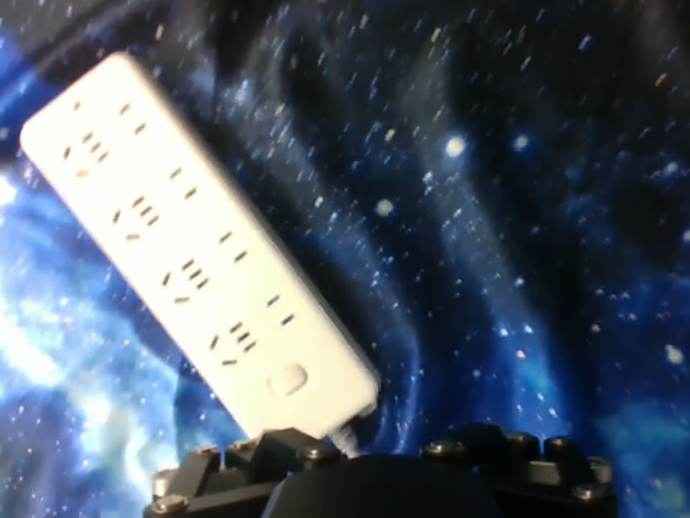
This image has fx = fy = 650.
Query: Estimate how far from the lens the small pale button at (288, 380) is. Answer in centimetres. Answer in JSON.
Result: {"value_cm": 34.7}
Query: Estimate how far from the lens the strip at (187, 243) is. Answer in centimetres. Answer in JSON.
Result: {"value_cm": 34.4}
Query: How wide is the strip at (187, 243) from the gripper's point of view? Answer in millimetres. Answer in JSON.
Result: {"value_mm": 77}
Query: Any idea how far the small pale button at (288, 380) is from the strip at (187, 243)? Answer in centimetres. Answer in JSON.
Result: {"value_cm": 9.0}
